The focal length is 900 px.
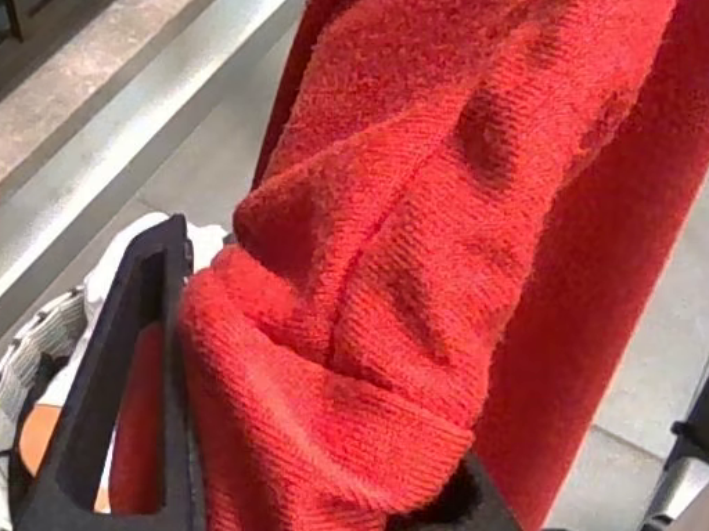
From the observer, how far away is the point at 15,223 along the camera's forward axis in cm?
113.6

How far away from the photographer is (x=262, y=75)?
5.089ft

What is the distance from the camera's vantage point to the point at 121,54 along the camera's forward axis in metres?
1.162

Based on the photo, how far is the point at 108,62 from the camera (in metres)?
1.149

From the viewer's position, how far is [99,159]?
1.251 meters

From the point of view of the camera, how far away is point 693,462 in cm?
67.6

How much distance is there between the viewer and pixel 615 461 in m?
1.206

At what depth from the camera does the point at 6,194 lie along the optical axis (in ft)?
3.401

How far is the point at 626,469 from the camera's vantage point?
1.203 meters
